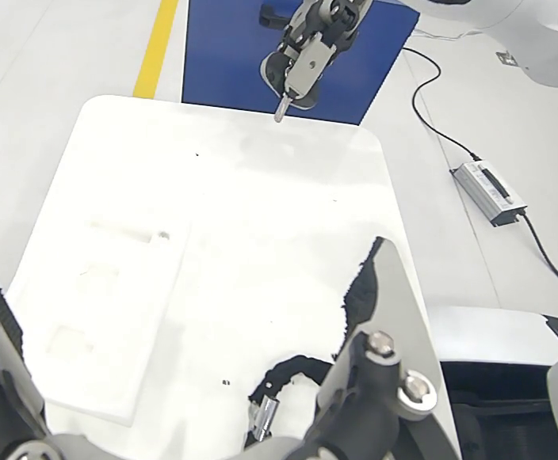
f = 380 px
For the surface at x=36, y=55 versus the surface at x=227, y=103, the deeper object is the surface at x=36, y=55.
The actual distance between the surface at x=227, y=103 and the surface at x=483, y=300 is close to 1.120 m.
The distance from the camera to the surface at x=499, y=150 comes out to 1.983 m.
